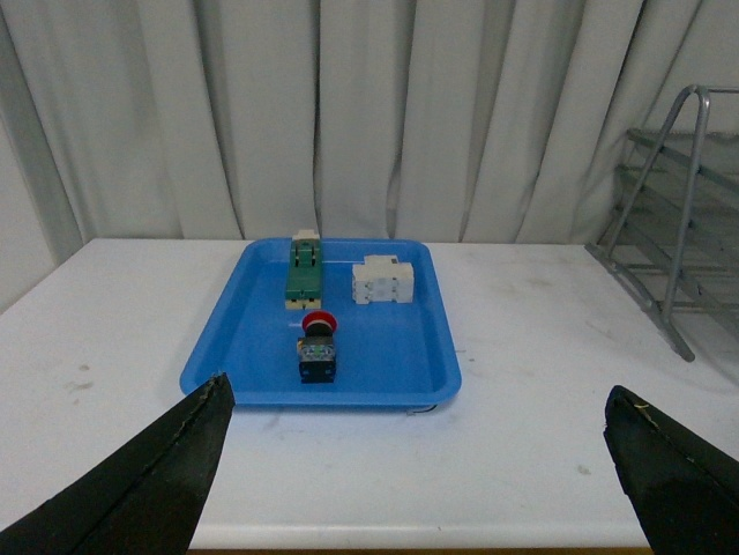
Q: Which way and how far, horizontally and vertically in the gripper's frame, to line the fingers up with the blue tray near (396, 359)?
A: 21 millimetres to the right, 249 millimetres down.
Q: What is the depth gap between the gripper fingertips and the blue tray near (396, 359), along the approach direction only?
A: About 314 millimetres.
